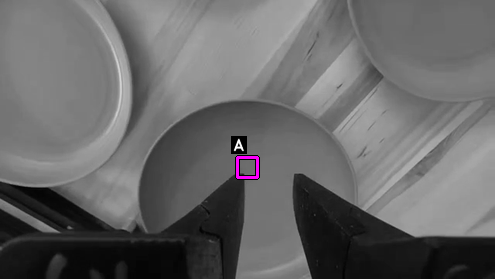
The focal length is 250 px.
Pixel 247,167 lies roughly 13.6 centimeters from the fingertips.
